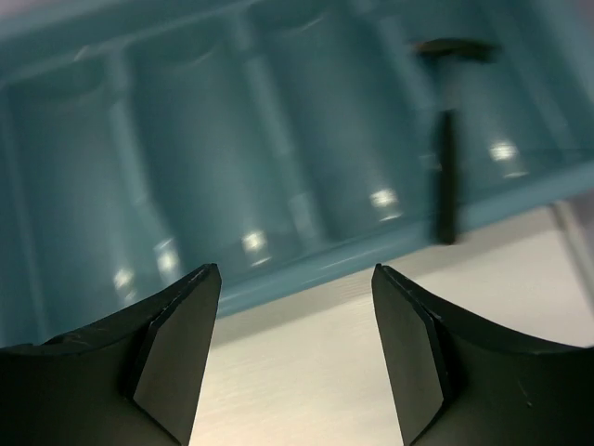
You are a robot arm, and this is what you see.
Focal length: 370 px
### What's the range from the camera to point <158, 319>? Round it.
Depth: 0.09 meters.

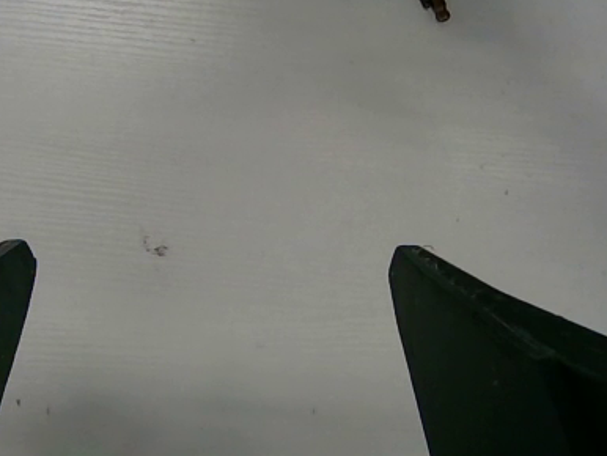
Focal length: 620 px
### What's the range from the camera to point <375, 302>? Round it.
Depth: 0.40 meters.

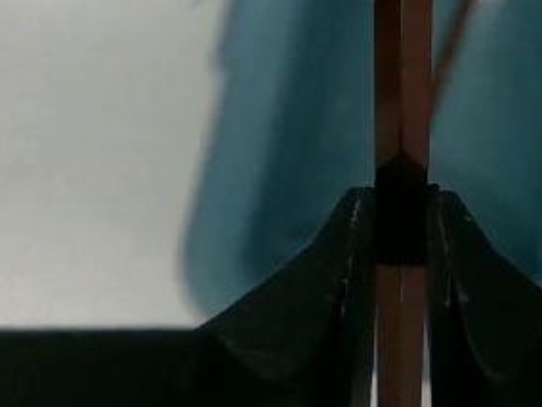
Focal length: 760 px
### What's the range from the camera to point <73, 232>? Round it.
Depth: 0.33 meters.

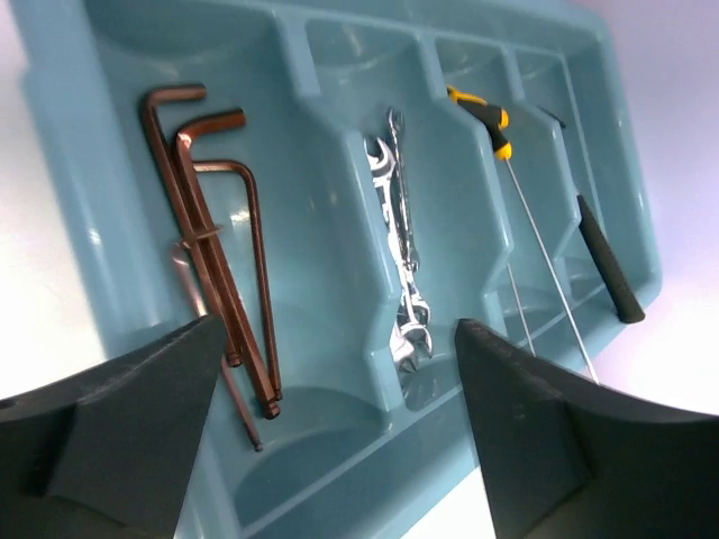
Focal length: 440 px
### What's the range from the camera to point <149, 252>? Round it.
Depth: 0.15 meters.

